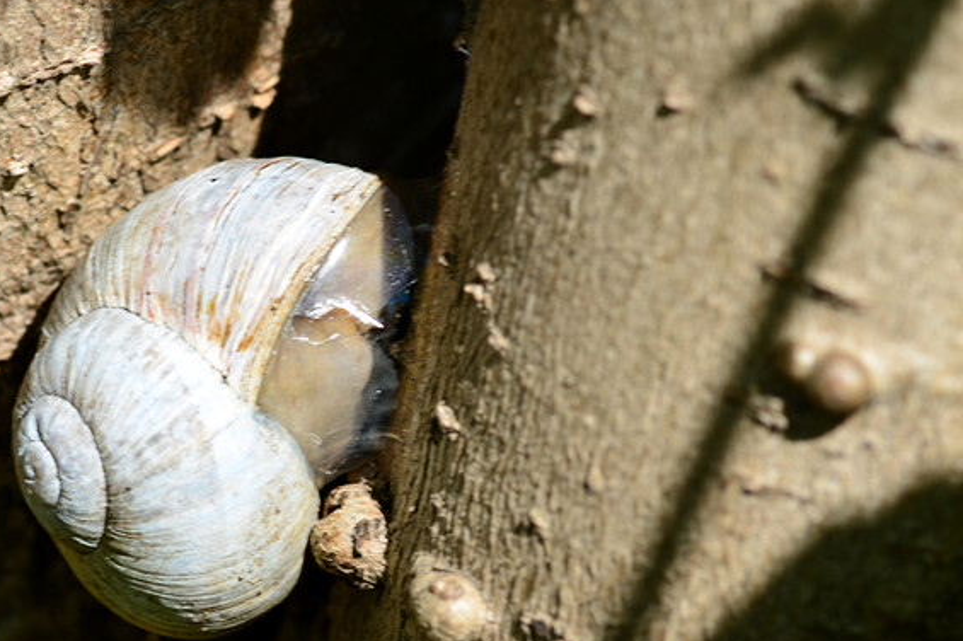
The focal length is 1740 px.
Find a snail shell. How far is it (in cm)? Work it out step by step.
Position in the image: (212, 387)
Edge pixels: (109, 606), (317, 162)
Size in the image = sqrt((317 - 109)^2 + (606 - 162)^2) = 490 px
Real size: about 4.0 cm
Distance from the camera = focal length * real size / size in the image = 1740 * 4.0 / 490 = 14.2 cm
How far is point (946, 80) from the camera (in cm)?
10.3
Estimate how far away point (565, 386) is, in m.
0.117
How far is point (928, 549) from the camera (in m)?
0.112
